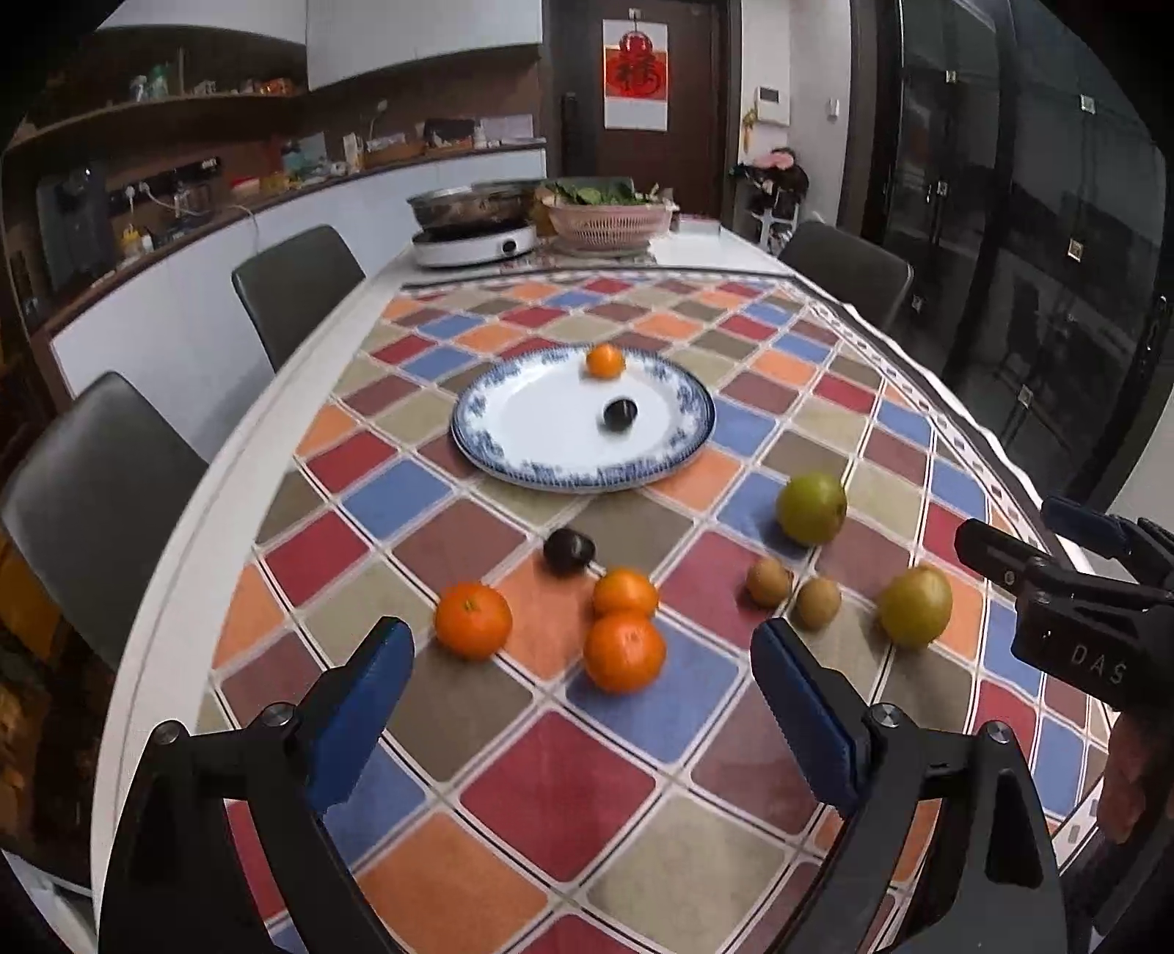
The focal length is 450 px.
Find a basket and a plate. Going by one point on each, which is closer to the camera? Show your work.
Basket: pixel (585, 227), depth ≈ 68.9 cm
Plate: pixel (527, 422), depth ≈ 36.9 cm
Depths: 36.9 < 68.9
Closer: plate
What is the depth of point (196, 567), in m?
0.261
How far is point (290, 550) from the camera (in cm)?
27.6
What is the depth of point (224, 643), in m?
0.218
